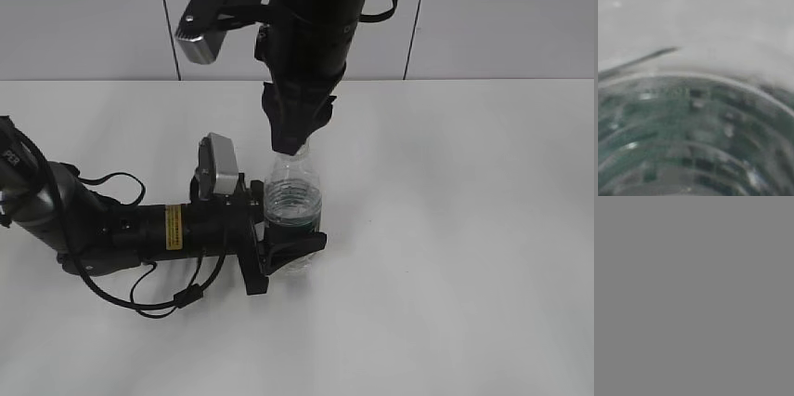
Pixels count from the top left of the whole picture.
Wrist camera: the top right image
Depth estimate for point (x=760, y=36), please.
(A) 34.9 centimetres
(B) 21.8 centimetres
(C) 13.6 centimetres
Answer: A
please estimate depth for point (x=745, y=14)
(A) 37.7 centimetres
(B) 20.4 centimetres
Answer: A
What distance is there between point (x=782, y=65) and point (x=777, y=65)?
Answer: 0.3 centimetres
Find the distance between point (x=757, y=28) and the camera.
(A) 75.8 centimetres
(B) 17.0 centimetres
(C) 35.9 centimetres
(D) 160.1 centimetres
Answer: C
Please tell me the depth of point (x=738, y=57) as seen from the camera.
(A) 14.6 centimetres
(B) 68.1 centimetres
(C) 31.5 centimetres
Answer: C
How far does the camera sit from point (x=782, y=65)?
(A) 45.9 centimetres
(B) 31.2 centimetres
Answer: B
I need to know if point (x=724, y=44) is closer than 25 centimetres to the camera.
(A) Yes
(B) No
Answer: B
